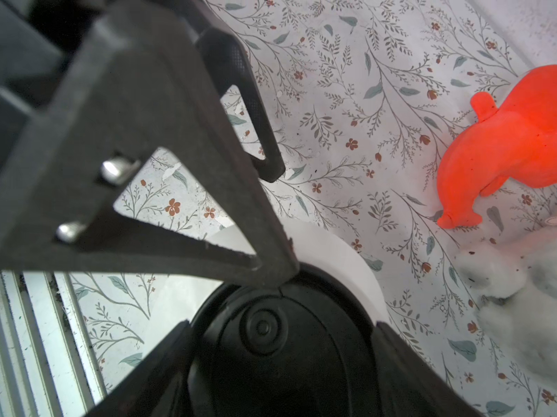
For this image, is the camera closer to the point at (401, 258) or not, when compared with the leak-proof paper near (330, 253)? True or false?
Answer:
false
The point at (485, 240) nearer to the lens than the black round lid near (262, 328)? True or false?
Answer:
false
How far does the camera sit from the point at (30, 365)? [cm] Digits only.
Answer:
25.5
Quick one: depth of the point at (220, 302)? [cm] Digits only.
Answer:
9.4
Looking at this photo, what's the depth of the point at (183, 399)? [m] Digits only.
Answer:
0.088
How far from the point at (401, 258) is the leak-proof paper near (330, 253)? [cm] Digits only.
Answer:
22.4
